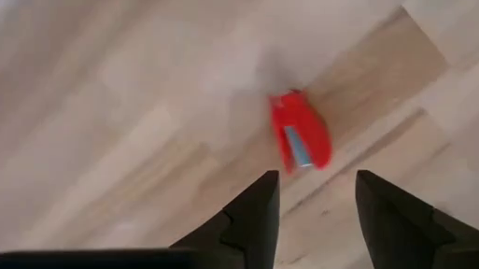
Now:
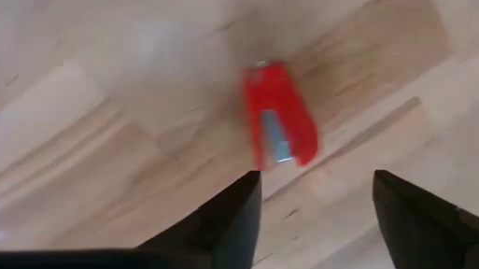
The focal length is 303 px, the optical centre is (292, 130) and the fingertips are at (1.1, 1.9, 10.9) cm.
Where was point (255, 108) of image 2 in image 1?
[280, 125]
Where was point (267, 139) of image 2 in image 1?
[291, 149]
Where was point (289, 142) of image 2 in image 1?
[308, 150]
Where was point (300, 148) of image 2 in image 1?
[316, 155]
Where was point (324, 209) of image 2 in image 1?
[349, 211]
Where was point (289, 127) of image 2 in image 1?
[306, 138]
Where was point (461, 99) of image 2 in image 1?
[467, 106]
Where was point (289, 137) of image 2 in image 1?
[307, 146]
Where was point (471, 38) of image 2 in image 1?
[464, 53]
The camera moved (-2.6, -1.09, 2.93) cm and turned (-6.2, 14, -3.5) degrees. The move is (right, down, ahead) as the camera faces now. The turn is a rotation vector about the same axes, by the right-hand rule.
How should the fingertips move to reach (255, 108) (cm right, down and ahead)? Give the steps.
In image 1: (280, 125)
Lens distortion: small
Corrected for the turn = (280, 125) rotated by (6.2, -14, 3.5) degrees = (205, 88)
Parallax in x = 205 − 255 = -50 px
Pixels from centre = 205 − 292 = -87 px
Depth = (focal length × move right − pixels from centre × move ahead) / parallax = (303 × (-2.6) − (-87) × 2.93) / (-50) = (-787.8 − (-254.91)) / (-50) = -532.89 / (-50) = 10.7 cm
Right of the camera = (x − centre x) × depth / focal length = (255 − 292) × 10.7 / 303 = -1.3 cm
Down from the camera = (y − centre y) × depth / focal length = (108 − 130) × 10.7 / 303 = -0.8 cm
From the fingertips = (right, down, depth) − fingertips = (-1.3, -0.8, 10.7) − (1.1, 1.9, 10.9) = (-2.4, -2.7, -0.2) cm
Between the fingers? no
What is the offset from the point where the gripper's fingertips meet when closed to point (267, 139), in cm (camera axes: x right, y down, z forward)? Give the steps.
In image 1: (291, 149)
Lens distortion: small
Corrected for the turn = (291, 149) rotated by (6.2, -14, 3.5) degrees = (215, 114)
Parallax in x = 215 − 267 = -52 px
Pixels from centre = 215 − 292 = -77 px
Depth = (focal length × move right − pixels from centre × move ahead) / parallax = (303 × (-2.6) − (-77) × 2.93) / (-52) = (-787.8 − (-225.61)) / (-52) = -562.19 / (-52) = 10.8 cm
Right of the camera = (x − centre x) × depth / focal length = (267 − 292) × 10.8 / 303 = -0.9 cm
Down from the camera = (y − centre y) × depth / focal length = (139 − 130) × 10.8 / 303 = 0.3 cm
From the fingertips = (right, down, depth) − fingertips = (-0.9, 0.3, 10.8) − (1.1, 1.9, 10.9) = (-2.0, -1.6, -0.1) cm
Between the fingers? maybe
